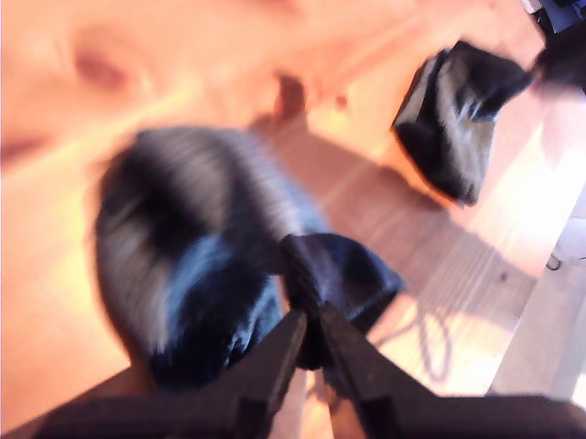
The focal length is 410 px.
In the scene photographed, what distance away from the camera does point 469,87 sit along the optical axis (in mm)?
320

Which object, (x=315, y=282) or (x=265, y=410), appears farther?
(x=315, y=282)

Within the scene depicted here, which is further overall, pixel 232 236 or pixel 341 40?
pixel 341 40

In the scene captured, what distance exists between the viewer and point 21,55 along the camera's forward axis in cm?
18.1

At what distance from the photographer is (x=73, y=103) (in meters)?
0.19

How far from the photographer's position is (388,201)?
0.29 meters

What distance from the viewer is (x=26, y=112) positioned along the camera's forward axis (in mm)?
178

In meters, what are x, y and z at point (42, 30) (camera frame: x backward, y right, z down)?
(-0.188, -0.118, -0.090)

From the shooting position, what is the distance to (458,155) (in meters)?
0.29

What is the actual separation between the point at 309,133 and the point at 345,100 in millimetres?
45

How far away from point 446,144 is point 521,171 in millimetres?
144

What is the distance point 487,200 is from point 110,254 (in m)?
0.30

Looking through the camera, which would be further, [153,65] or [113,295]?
[153,65]

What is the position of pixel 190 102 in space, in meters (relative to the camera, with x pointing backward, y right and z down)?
(-0.221, -0.060, -0.067)

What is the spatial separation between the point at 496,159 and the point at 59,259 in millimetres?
348

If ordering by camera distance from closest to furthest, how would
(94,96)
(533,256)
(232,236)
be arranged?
1. (232,236)
2. (94,96)
3. (533,256)

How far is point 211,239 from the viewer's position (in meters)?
0.16

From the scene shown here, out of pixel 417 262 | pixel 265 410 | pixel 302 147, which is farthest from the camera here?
pixel 417 262

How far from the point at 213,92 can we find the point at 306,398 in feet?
0.57

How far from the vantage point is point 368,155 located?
0.937 feet

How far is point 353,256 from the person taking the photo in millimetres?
149

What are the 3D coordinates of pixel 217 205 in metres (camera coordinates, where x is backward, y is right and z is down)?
(-0.162, -0.033, -0.009)

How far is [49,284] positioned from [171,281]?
51mm
